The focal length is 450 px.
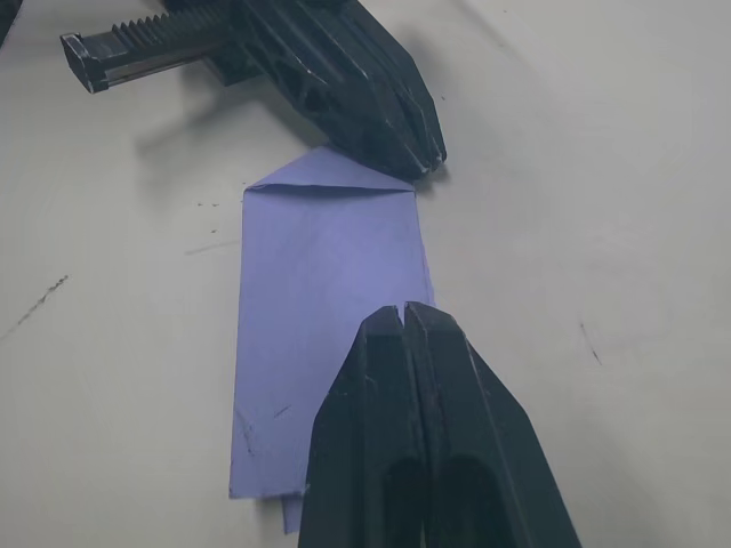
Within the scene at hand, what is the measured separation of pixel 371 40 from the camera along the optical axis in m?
0.12

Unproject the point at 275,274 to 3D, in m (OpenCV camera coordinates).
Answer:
(-0.022, 0.001, 0.112)

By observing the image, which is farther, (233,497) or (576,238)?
(576,238)

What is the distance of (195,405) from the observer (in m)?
0.10

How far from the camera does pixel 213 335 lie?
107 mm

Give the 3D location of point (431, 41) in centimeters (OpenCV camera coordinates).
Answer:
(2.5, -8.7, 16.9)

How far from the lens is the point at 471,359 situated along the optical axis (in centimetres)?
7.3

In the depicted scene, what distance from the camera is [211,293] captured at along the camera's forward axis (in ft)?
0.37

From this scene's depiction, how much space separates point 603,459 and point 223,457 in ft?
0.26

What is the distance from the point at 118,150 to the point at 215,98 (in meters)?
0.04

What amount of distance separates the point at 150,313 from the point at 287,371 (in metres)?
0.04

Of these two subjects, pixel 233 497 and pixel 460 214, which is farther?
pixel 460 214

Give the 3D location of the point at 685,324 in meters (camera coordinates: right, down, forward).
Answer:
(0.078, 0.013, 0.108)

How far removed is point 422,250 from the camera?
0.383 ft

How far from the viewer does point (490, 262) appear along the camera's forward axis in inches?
4.65

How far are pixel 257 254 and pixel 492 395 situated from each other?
71 millimetres

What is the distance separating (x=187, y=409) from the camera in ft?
0.32

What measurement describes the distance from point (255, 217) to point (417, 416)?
7.7 cm

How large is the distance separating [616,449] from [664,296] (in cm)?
4.2

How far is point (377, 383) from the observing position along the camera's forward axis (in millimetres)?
68
